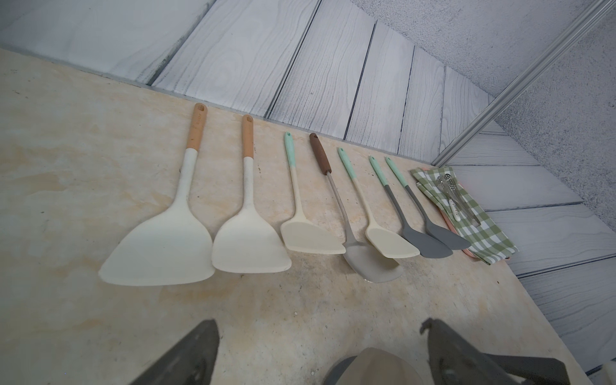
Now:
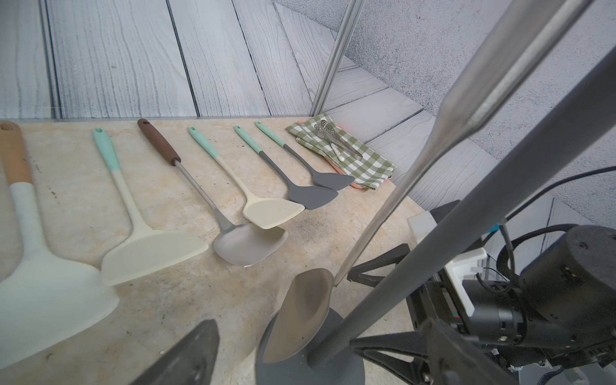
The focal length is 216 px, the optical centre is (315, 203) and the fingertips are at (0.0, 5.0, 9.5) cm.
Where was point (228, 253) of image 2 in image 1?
[353, 263]
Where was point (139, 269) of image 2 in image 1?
[302, 246]
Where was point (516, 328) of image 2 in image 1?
out of view
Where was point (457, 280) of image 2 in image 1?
out of view
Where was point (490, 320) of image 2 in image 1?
out of view
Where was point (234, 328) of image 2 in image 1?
[342, 325]
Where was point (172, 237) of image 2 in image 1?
[318, 231]
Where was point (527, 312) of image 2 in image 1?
out of view
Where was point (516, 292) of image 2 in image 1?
out of view
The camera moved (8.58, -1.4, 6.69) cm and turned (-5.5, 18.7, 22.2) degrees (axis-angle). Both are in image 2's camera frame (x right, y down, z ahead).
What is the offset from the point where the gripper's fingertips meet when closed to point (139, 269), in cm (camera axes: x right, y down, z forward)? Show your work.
In image 1: (302, 246)
Lens distortion: small
Corrected for the turn = (302, 246) rotated by (5.5, -18.7, -22.2) degrees = (244, 243)
Shift in x = 244 - 139 = 105 px
Pixels from centre = 244 - 315 = -71 px
Depth = (focal length · move right - pixels from centre · move ahead) / shift = (216 · 8.58 - (-71) · 6.69) / 105 = (1853.28 - (-474.99)) / 105 = 2328.27 / 105 = 22.2 cm
Right of the camera ≈ -18.2 cm
Down from the camera ≈ 6.3 cm
Offset = (right, down, depth) - fingertips = (-18.2, 6.3, 22.2) - (0.0, 5.0, 9.5) = (-18.2, 1.3, 12.7) cm
Is that point where the fingertips would close? no
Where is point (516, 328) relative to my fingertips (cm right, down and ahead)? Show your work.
In image 1: out of view, so can't triangulate
Depth ≈ 19.5 cm
Right of the camera ≈ 18.3 cm
Down from the camera ≈ 10.5 cm
Offset = (right, down, depth) - fingertips = (18.3, 10.5, 19.5) - (0.0, 5.0, 9.5) = (18.3, 5.5, 10.0) cm
Is that point where the fingertips would close? no
